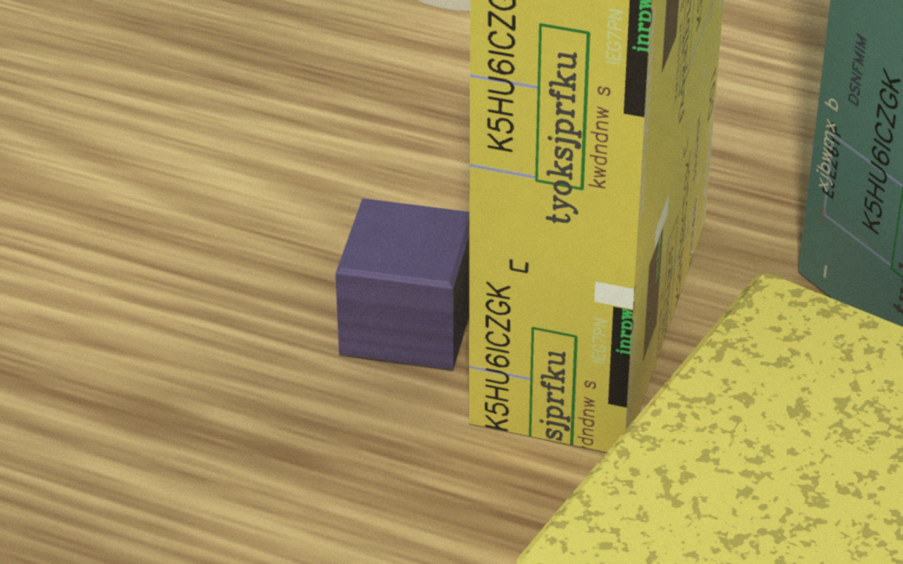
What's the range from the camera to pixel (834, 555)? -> 498 millimetres
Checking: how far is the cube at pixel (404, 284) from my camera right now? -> 575 millimetres
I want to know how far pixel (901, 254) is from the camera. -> 578 millimetres
